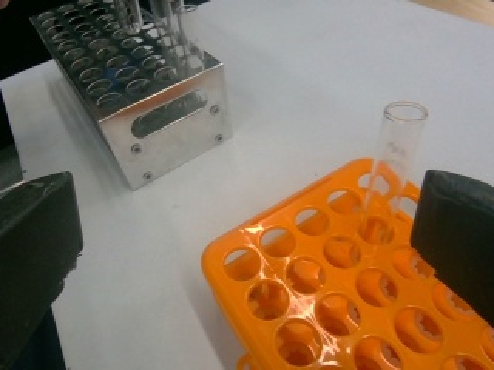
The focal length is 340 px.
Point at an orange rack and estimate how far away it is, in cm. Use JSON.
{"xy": [337, 302], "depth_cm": 15.2}
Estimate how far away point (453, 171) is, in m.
0.249
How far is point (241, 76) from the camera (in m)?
0.367
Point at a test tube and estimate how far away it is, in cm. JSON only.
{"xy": [405, 113], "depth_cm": 12.7}
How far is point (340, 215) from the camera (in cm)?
18.3
